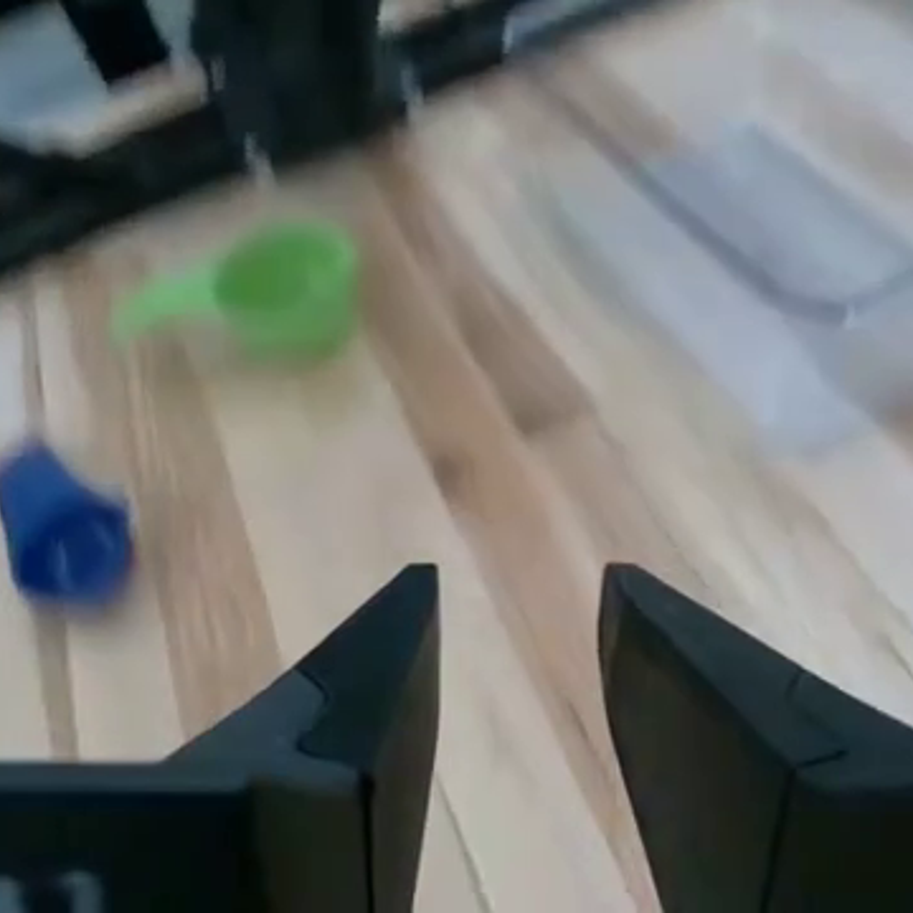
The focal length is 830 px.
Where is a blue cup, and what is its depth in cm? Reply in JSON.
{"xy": [69, 546], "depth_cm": 37.0}
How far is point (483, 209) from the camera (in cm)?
47.6
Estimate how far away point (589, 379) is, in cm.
38.6
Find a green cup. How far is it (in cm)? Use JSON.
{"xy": [272, 287], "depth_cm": 44.7}
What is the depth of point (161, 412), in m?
0.429
